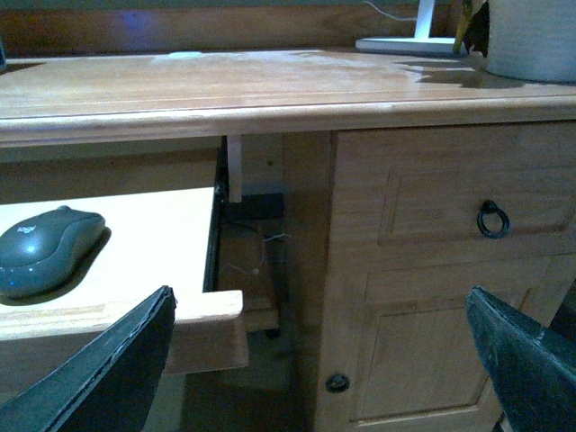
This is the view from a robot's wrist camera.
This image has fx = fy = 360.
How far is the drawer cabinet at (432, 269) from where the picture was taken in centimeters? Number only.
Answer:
48.8
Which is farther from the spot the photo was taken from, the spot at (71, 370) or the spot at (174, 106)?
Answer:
spot at (174, 106)
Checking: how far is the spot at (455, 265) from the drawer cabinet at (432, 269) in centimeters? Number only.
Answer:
3.3
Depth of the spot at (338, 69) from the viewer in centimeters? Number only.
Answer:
51.8
